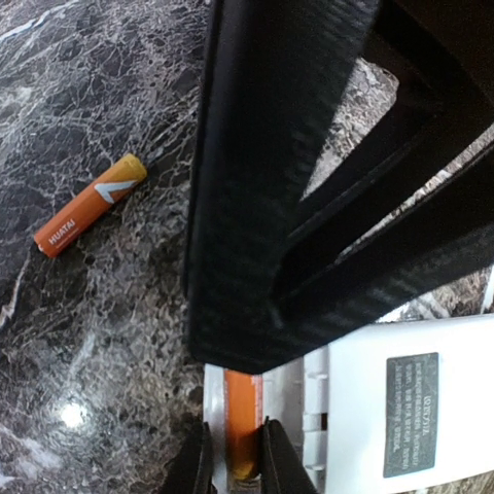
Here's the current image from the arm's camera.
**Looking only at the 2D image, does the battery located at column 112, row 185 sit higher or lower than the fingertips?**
Higher

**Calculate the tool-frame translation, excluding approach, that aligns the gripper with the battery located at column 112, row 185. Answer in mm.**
40 millimetres to the left, 62 millimetres up

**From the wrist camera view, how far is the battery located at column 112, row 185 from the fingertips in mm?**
About 85 millimetres

